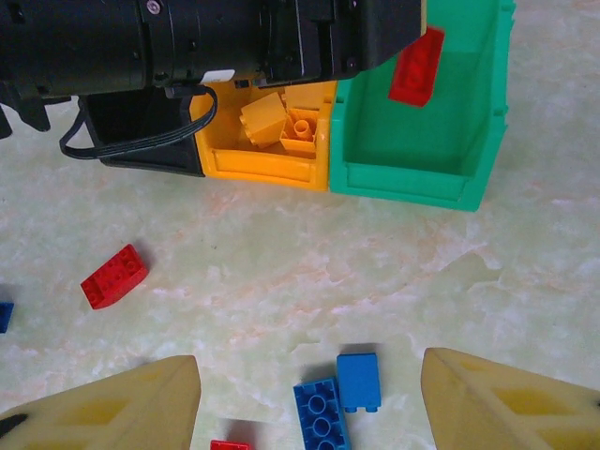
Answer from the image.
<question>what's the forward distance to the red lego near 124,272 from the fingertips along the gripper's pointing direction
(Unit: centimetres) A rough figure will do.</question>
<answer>23 centimetres</answer>
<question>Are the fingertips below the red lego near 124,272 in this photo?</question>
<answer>yes</answer>
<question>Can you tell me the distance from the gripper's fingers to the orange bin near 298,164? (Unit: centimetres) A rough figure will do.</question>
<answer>24 centimetres</answer>
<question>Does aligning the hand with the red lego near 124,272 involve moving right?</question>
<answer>no</answer>
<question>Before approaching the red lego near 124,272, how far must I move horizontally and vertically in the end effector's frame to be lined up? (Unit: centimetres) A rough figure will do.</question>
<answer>left by 17 centimetres, then down by 12 centimetres</answer>
